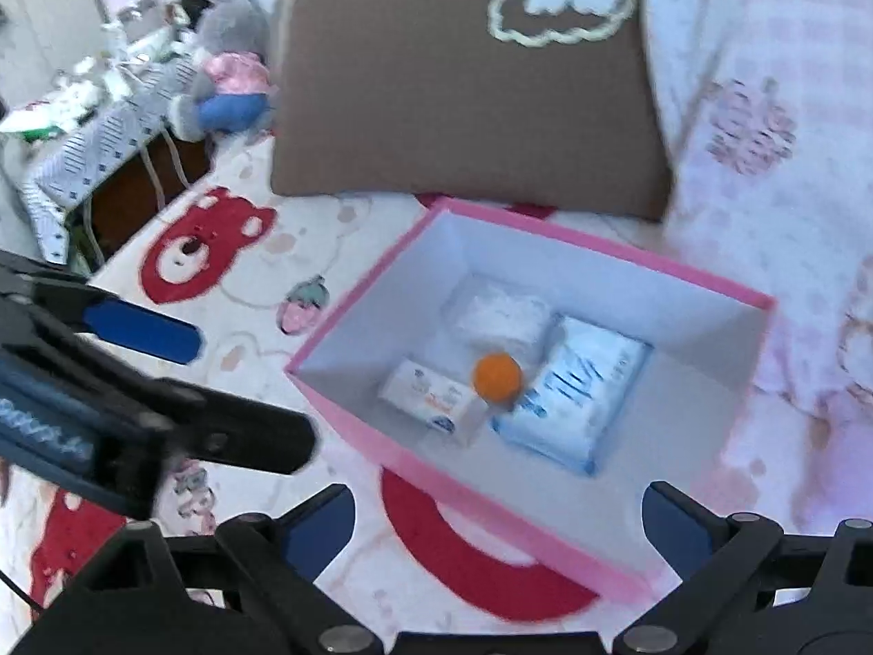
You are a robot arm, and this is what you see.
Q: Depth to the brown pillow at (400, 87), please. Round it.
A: 51 cm
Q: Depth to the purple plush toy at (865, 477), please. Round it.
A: 29 cm
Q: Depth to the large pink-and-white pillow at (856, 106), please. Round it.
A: 25 cm
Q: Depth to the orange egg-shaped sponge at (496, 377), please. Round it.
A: 41 cm
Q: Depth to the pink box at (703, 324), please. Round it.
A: 36 cm
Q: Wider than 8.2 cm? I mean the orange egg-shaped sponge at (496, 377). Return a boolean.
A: false
